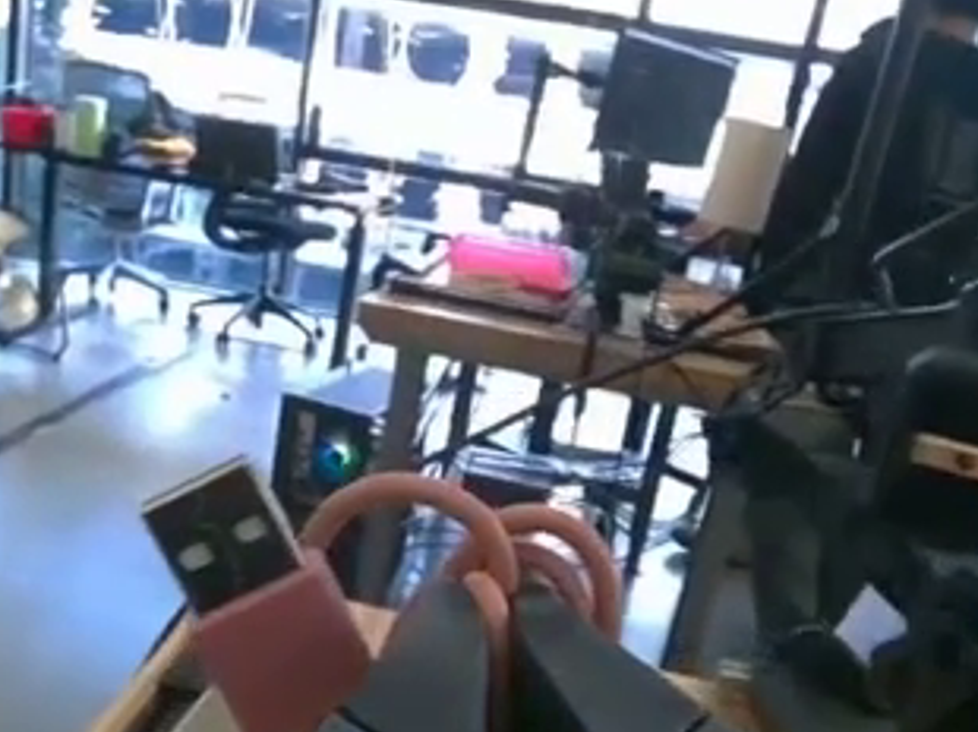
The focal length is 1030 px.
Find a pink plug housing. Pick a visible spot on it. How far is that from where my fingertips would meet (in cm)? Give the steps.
Where the fingertips would meet: at (496, 640), depth ≈ 11.0 cm
Pink plug housing: at (285, 657), depth ≈ 11.7 cm
Ahead = object depth - fingertip depth = 11.7 - 11.0 = 0.7 cm
Right of the fingertips ≈ -2.3 cm
Down from the fingertips ≈ 0.3 cm
Straight-line distance = sqrt(ahead^2 + right^2 + down^2) = sqrt(0.7^2 + (-2.3)^2 + 0.3^2) = 2.4 cm
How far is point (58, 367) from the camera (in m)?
3.82
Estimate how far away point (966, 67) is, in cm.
185.8
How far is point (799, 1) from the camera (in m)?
3.96
